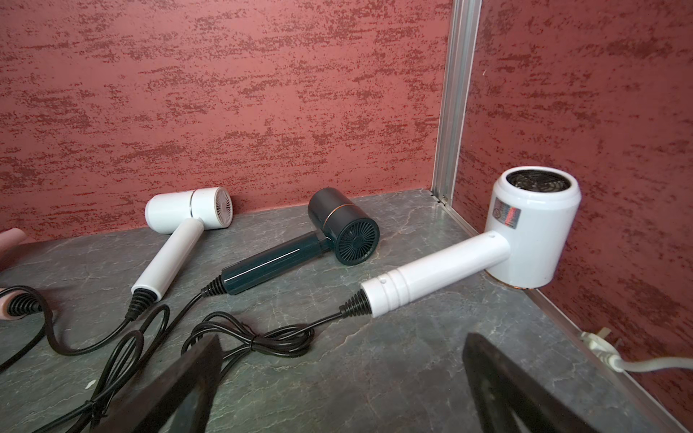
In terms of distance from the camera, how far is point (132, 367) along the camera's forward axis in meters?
0.206

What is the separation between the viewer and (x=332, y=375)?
0.217m

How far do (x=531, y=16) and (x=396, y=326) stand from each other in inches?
14.91

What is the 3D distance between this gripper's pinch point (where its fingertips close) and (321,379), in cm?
14.8

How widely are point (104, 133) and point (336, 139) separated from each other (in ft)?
1.274

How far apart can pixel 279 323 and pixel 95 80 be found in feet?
1.441

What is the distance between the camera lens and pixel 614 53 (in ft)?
0.729

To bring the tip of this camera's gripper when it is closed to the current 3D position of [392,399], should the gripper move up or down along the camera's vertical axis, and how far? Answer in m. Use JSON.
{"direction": "down", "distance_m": 0.091}

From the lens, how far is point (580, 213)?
0.269 metres

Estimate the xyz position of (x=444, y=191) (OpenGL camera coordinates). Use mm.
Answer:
(219, 42, -517)

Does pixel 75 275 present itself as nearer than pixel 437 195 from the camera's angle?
Yes

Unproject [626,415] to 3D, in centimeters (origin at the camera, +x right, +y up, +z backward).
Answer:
(20.8, -13.8, -17.7)

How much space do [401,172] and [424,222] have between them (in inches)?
5.84

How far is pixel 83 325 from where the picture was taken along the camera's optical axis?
0.280 metres

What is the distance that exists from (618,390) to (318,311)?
259mm

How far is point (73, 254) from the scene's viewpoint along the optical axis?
40.0 cm

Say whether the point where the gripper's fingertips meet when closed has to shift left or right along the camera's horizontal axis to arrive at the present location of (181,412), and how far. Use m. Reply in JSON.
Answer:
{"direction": "left", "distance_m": 0.054}

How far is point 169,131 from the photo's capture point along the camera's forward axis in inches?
16.24

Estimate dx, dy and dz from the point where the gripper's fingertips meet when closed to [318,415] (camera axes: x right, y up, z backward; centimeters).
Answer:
(-1.9, -10.0, -9.7)

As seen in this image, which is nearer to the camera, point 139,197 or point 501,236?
point 501,236

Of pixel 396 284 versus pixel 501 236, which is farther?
pixel 501 236

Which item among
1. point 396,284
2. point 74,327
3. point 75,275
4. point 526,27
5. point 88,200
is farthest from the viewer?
point 88,200

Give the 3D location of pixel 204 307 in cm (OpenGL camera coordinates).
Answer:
(-16.4, -10.6, -28.9)

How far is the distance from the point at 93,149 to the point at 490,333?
0.627 m

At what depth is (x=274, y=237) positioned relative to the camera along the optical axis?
0.398 m

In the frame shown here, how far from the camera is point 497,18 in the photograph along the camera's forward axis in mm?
348

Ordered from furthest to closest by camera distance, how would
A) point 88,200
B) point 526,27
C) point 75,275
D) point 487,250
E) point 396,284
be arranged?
1. point 88,200
2. point 75,275
3. point 526,27
4. point 487,250
5. point 396,284
